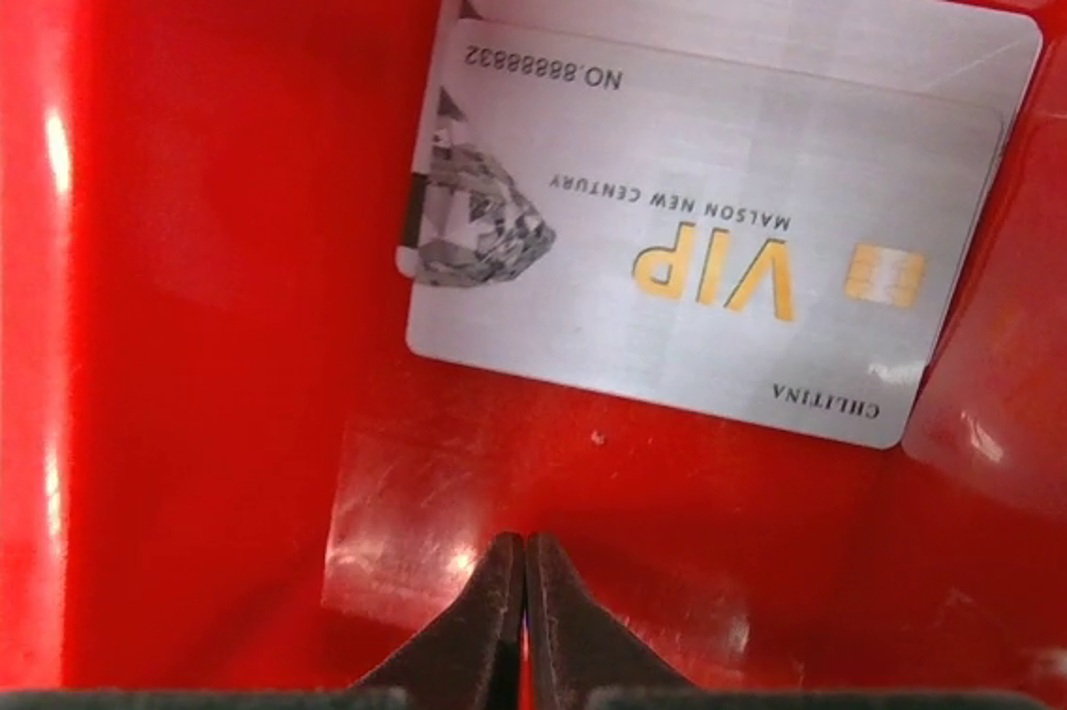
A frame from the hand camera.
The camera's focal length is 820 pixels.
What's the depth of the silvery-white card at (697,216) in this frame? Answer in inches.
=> around 5.1 in
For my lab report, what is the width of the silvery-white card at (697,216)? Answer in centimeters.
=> around 5.4 cm
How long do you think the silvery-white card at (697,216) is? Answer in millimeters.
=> around 86 mm
